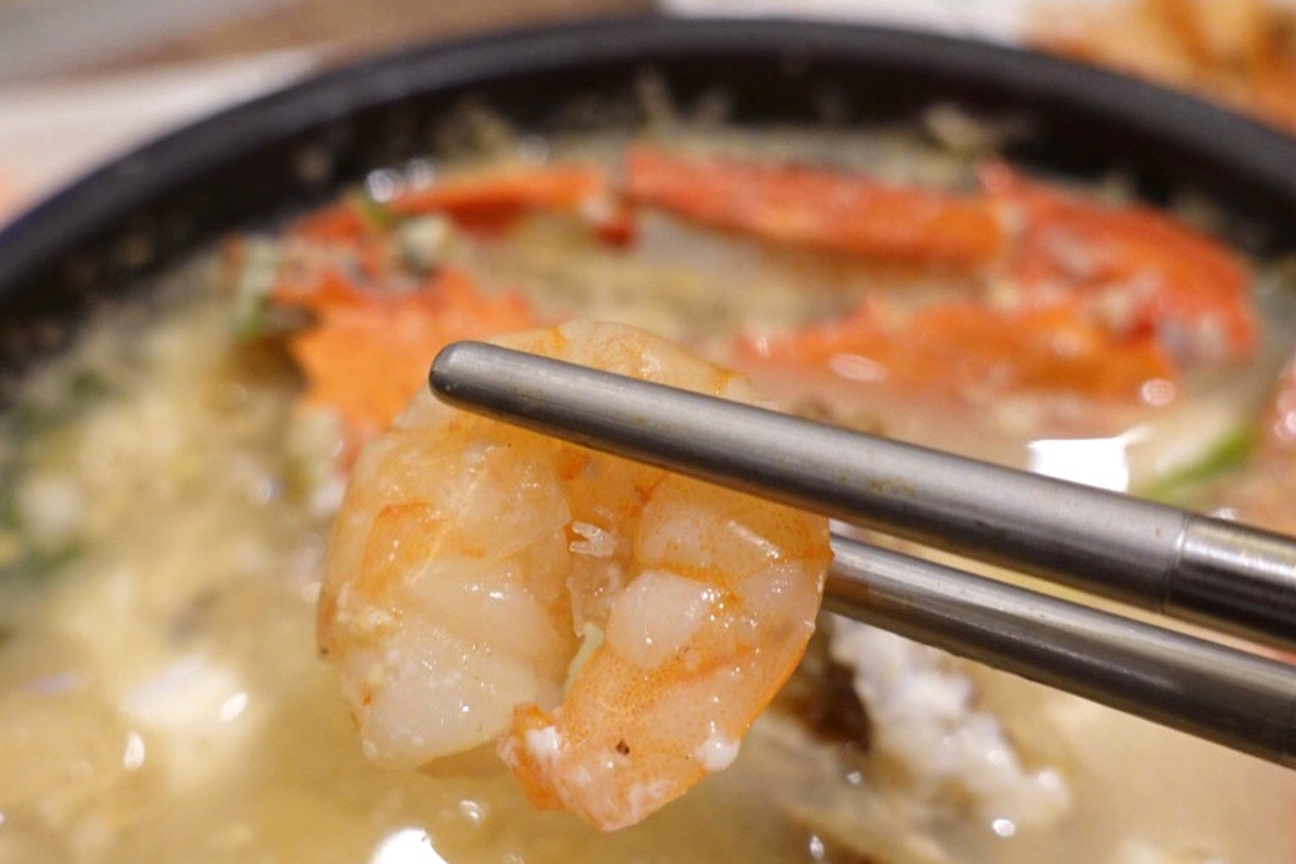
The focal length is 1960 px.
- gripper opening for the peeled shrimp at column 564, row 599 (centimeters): 3.7
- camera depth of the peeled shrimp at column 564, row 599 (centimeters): 15.1
